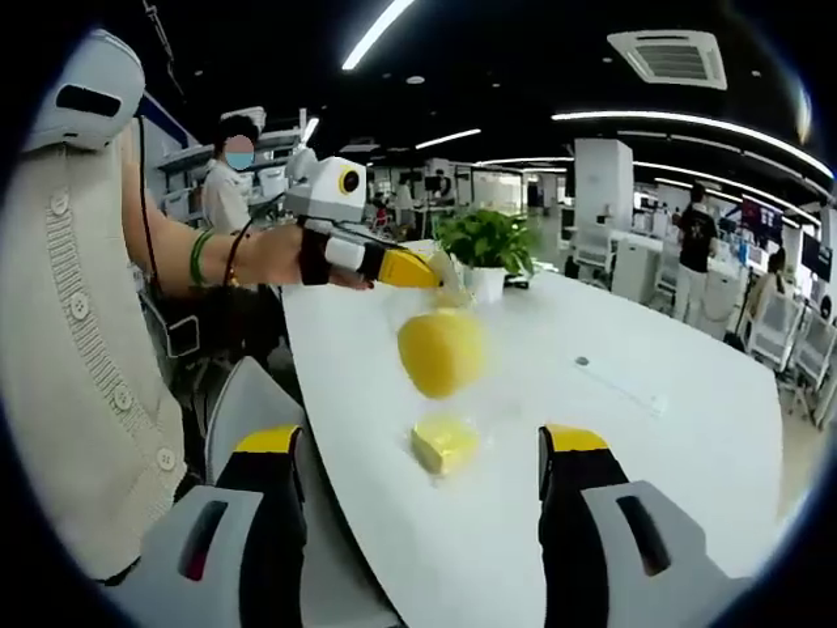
(1) Calling sorted(objects, key=lambda o: o.y) on pixel coordinates with y pointing down, which is last, the potted plant or the yellow silicone block at (441, 351)?
Solution: The yellow silicone block
(2) If the camera focused exactly on the potted plant, would the yellow silicone block at (441, 351) be blurred because it lies in front of the focus or behind the focus?
Solution: In front of the focus
(3) Rebuilding this photo as paper cutout layers, should the yellow silicone block at (441, 351) be placed in front of the potted plant?
Solution: Yes
(4) Rotate this image 180 degrees: would the yellow silicone block at (441, 351) then appear lower than the potted plant?
Solution: No
